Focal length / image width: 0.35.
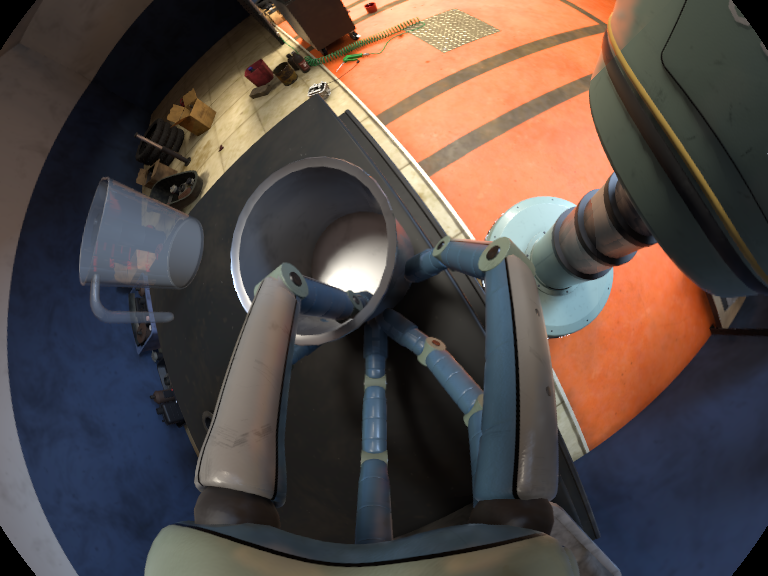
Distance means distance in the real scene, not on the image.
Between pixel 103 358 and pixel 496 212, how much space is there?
2.509 meters

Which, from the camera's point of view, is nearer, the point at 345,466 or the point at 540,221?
the point at 345,466

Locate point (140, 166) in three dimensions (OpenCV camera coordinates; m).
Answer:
(-2.947, -1.471, 2.115)

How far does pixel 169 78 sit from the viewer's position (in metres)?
2.248

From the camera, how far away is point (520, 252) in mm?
75

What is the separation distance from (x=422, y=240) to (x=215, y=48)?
175.65 inches

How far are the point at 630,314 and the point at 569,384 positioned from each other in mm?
394

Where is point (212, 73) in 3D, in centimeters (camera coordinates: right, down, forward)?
(-195.3, -244.3, 196.8)

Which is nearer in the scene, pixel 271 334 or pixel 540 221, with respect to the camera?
pixel 271 334

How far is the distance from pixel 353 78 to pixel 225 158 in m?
1.033

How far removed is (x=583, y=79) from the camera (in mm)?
891

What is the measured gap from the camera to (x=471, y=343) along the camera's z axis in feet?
0.621

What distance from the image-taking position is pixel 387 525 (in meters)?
0.080

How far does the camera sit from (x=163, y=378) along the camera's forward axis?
4.914 ft

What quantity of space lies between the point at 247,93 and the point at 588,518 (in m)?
2.684

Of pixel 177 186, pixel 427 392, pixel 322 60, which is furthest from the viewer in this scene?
pixel 177 186

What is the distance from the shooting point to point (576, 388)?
0.832 m

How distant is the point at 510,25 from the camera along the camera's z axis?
103.6 centimetres

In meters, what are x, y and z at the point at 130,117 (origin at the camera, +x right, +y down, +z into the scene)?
(-3.554, -2.390, 2.059)

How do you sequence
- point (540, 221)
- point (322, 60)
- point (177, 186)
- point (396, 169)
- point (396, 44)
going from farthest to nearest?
point (177, 186), point (322, 60), point (396, 44), point (540, 221), point (396, 169)

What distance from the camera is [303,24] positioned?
1066 millimetres

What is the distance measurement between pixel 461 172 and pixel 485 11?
149.0 cm
